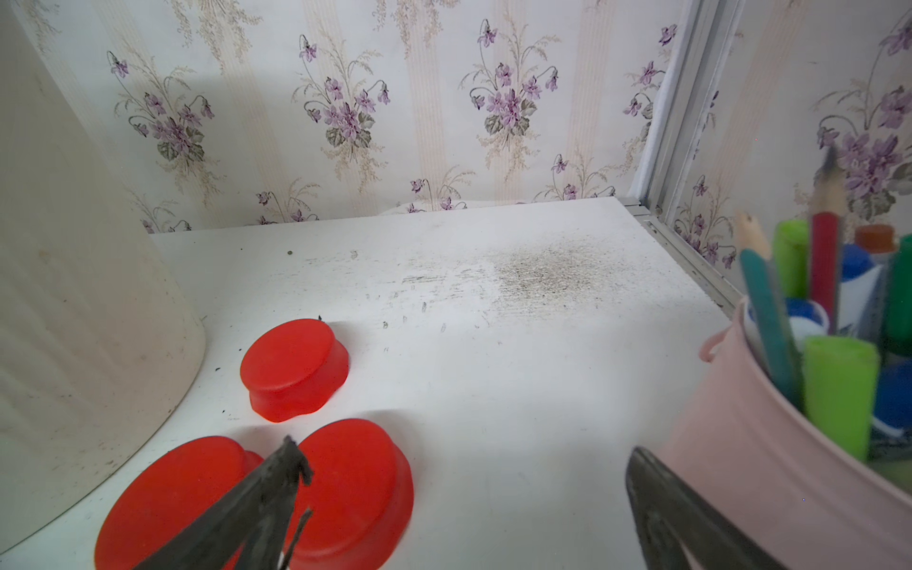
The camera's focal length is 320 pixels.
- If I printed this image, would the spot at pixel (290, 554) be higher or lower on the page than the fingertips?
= lower
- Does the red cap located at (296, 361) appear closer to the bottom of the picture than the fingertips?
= no
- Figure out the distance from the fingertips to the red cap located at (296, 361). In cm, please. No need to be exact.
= 18
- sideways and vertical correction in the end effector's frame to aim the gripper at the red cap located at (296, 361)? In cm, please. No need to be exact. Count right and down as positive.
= [-12, 6]
